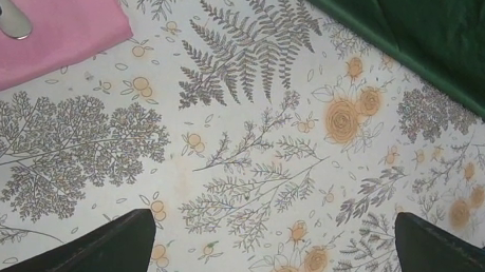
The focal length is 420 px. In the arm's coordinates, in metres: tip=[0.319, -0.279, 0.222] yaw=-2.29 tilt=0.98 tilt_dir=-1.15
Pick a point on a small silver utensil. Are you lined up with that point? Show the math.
Small silver utensil: pixel (8, 18)
Spot straight below the gripper: (138, 187)
Offset right in the picture ≈ -0.084 m
Offset up in the picture ≈ 0.113 m
Picture right, in the arm's axes = (cos(yaw), sin(yaw)) = (cos(-2.29), sin(-2.29)) = (-0.659, -0.752)
Picture up, in the arm's axes = (-sin(yaw), cos(yaw)) = (0.752, -0.659)
Move = offset right · picture right + offset up · picture up = -0.084 · (-0.659, -0.752) + 0.113 · (0.752, -0.659) = (0.140, -0.011) m
Goal = tip + move = (0.319, -0.279) + (0.140, -0.011) = (0.459, -0.290) m
Length of the move = √(0.140² + (-0.011)²) = 0.140 m
Lined up (within 0.02 m)? 0.140 ≥ 0.02, so no
